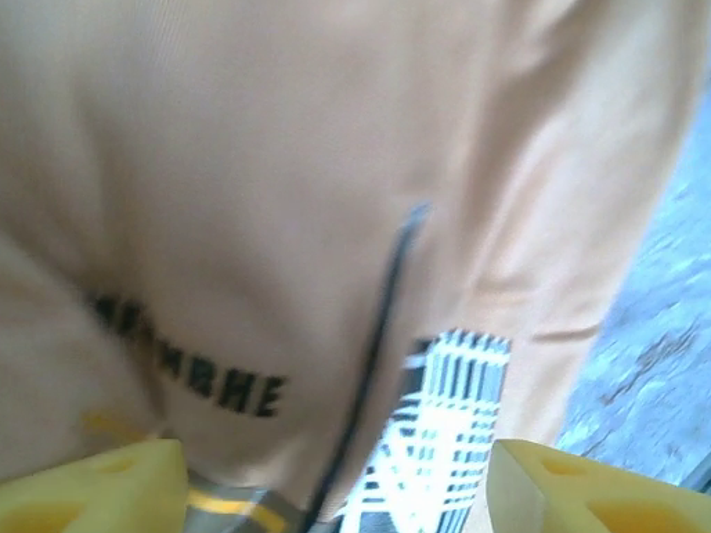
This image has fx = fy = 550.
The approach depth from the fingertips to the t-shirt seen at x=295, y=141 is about 47 mm.
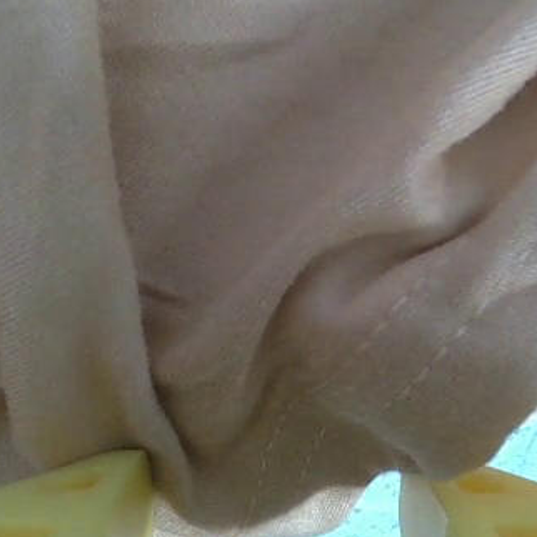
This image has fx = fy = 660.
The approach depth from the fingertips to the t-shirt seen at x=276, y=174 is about 8 mm.
